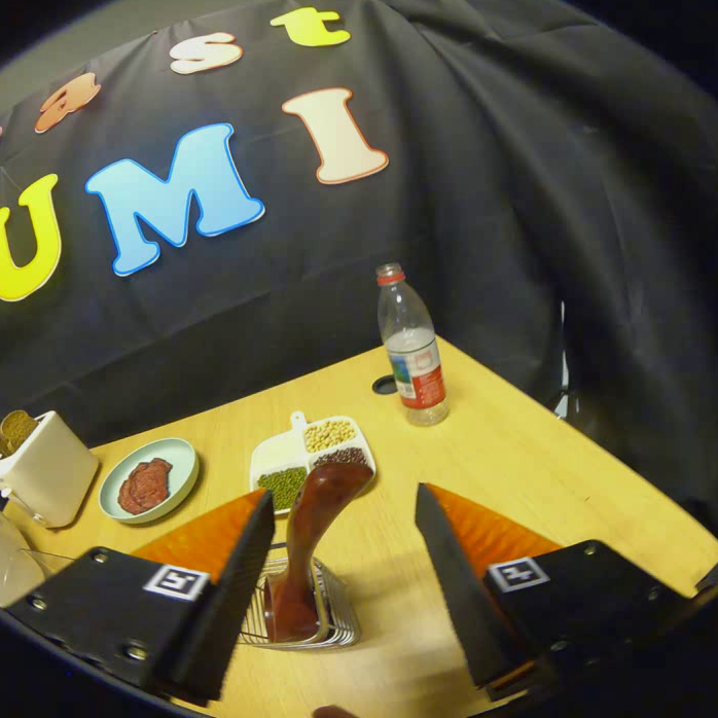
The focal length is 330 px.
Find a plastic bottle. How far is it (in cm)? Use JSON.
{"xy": [410, 348], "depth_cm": 35.2}
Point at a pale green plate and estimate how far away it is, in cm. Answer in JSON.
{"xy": [183, 462], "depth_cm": 45.5}
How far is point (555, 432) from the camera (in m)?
0.304
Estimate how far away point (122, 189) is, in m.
0.547
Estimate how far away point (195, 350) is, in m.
0.710
